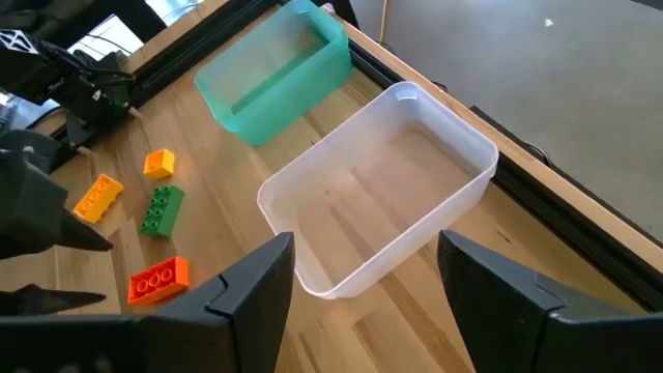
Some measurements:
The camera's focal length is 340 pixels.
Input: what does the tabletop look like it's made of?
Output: it looks like it's made of wood.
Input: Along the viewing direction, how far away is the white bin at 380,203? Answer in millimetres. No need to be exact.
Output: It's 342mm away.
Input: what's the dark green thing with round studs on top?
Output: a toy building brick
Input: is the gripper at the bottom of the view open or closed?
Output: it's open
